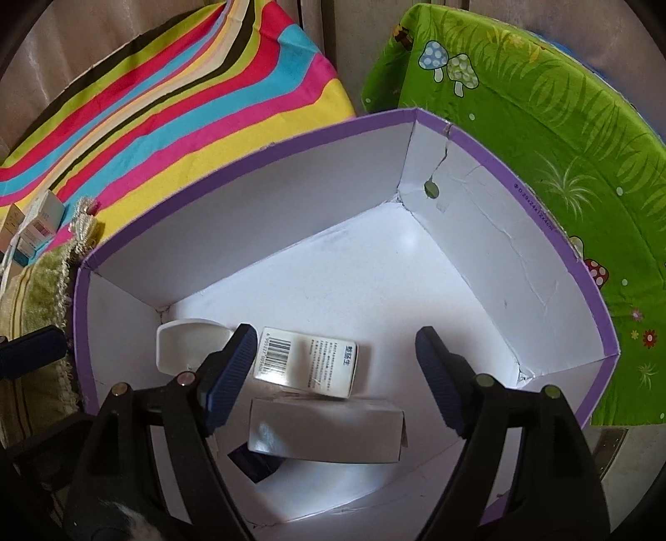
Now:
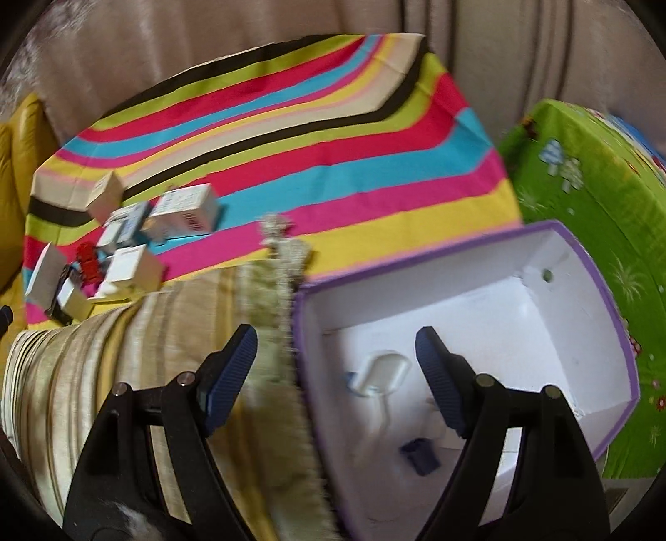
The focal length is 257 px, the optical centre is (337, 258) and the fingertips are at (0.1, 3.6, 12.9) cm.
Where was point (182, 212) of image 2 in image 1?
[31, 223]
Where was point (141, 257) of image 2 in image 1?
[9, 273]
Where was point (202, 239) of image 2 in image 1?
[51, 242]
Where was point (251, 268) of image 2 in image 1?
[45, 255]
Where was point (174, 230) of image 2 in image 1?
[37, 241]
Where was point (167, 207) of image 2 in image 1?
[26, 222]
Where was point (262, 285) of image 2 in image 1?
[47, 268]
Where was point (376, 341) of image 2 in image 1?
[205, 312]
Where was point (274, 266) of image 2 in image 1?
[64, 247]
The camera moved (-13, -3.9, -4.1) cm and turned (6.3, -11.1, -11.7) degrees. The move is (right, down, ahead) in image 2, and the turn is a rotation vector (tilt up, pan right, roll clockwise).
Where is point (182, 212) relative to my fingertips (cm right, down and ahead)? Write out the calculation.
Same point in image 1: (31, 223)
Lens distortion: too large to triangulate
Estimated depth ≈ 22.0 cm
Right of the camera ≈ -15.5 cm
Down from the camera ≈ -4.7 cm
From the fingertips = (right, down, depth) - fingertips = (-15.5, -4.7, 22.0) - (0.1, 3.6, 12.9) = (-15.6, -8.3, 9.1) cm
Between the fingers? no
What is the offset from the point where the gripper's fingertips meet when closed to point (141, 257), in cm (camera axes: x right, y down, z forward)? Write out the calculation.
Same point in image 1: (9, 273)
Lens distortion: too large to triangulate
Estimated depth ≈ 19.0 cm
Right of the camera ≈ -18.4 cm
Down from the camera ≈ -0.1 cm
From the fingertips = (right, down, depth) - fingertips = (-18.4, -0.1, 19.0) - (0.1, 3.6, 12.9) = (-18.5, -3.7, 6.1) cm
Between the fingers? no
